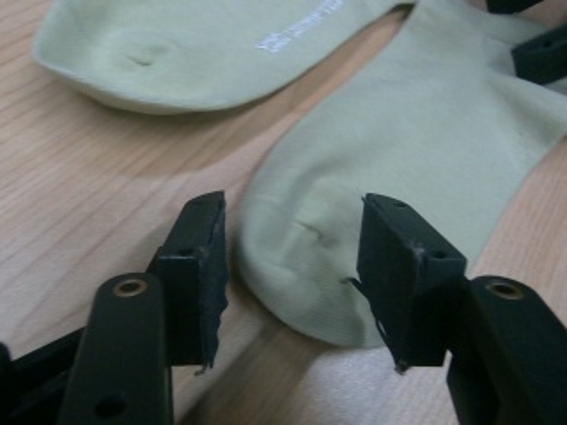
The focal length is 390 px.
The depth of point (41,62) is 0.112 metres.
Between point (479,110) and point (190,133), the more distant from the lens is point (479,110).
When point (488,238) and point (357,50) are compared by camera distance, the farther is point (357,50).
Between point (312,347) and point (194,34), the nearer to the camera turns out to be point (312,347).
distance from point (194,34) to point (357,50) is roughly 0.067 metres
